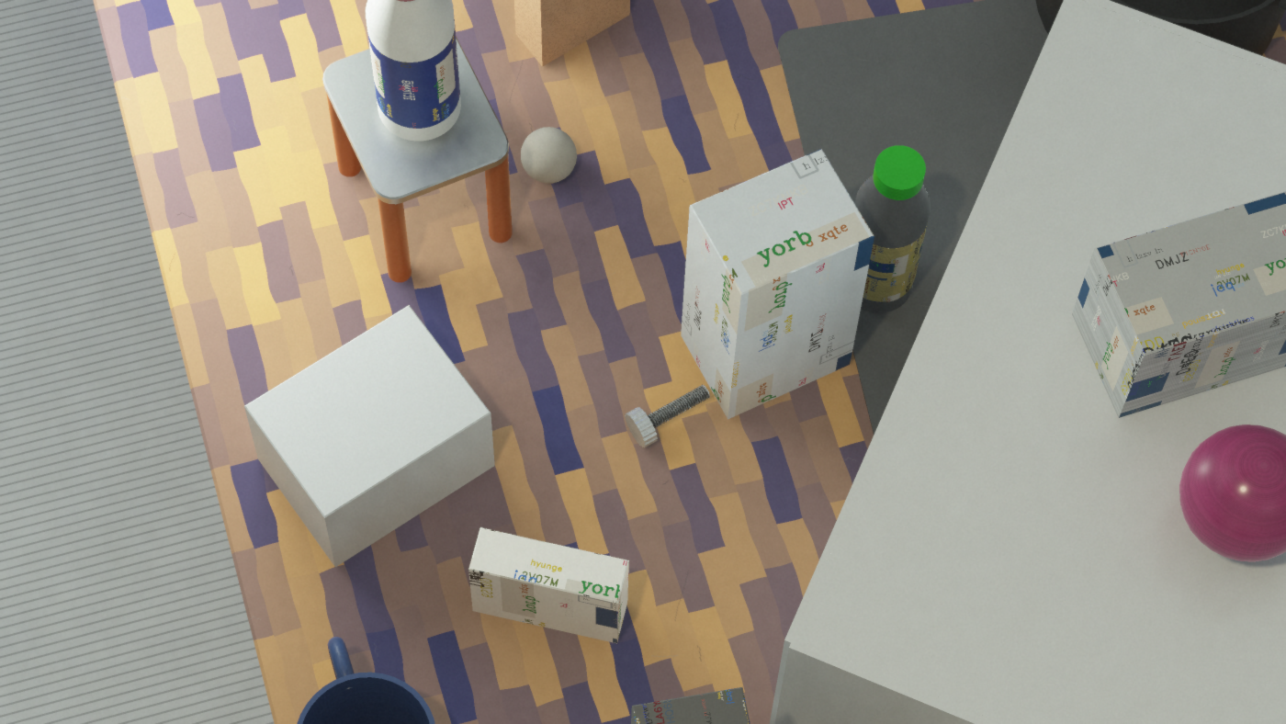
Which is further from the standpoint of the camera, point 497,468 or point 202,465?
point 202,465

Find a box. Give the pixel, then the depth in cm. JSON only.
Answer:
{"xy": [372, 435], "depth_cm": 166.1}

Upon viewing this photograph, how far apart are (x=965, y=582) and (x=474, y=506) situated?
1.333 feet

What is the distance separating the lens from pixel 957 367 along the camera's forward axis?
4.836 ft

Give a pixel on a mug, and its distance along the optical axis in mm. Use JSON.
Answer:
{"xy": [363, 696], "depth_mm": 1617}

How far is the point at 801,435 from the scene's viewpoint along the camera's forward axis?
1.75m

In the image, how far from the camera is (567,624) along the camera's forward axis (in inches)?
66.16

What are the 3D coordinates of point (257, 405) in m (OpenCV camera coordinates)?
(-0.228, 0.026, 1.668)

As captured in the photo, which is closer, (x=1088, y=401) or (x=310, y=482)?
(x=1088, y=401)

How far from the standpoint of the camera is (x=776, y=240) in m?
1.62

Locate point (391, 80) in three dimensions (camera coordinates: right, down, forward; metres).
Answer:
(-0.147, -0.165, 1.652)

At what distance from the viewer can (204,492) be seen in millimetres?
2471

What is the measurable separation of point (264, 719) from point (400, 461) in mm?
787

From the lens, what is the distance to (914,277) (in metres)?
1.77

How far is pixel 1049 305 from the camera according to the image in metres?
1.49

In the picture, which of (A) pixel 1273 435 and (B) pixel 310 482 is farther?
(B) pixel 310 482

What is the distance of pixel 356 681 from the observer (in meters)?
1.59

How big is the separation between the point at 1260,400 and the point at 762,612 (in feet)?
1.20

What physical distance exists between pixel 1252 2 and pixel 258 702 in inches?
40.65
